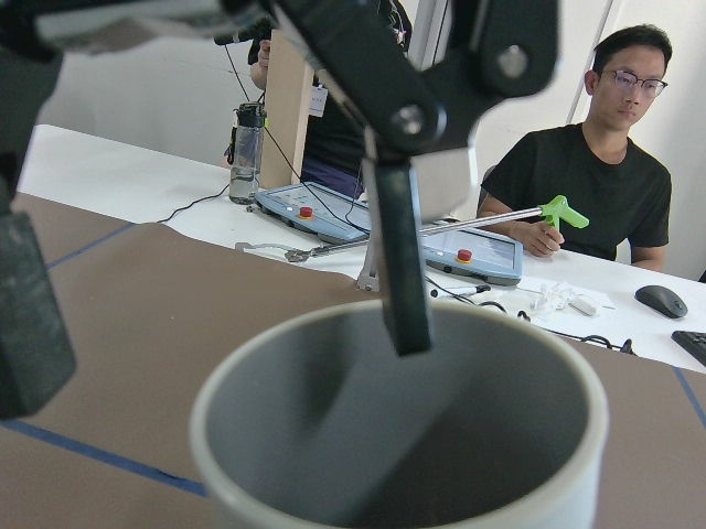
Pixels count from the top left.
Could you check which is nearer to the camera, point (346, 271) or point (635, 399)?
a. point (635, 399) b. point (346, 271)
a.
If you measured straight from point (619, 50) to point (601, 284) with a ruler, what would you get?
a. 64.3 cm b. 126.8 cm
a.
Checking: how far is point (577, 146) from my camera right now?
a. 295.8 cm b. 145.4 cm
b.
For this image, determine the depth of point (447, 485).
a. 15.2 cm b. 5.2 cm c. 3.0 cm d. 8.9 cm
a.
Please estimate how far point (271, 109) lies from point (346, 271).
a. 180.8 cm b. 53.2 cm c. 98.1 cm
b.
